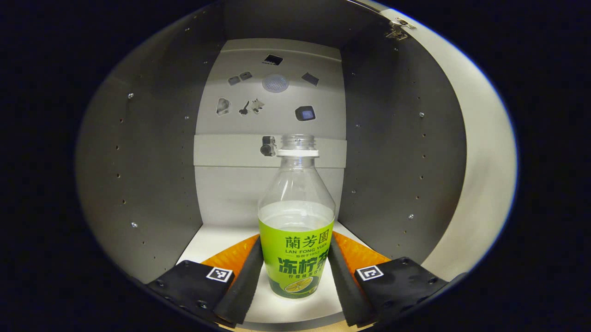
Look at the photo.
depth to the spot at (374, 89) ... 21 cm
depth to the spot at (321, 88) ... 30 cm
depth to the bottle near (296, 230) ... 9 cm
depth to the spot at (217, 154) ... 28 cm
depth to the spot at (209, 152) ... 27 cm
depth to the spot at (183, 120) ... 21 cm
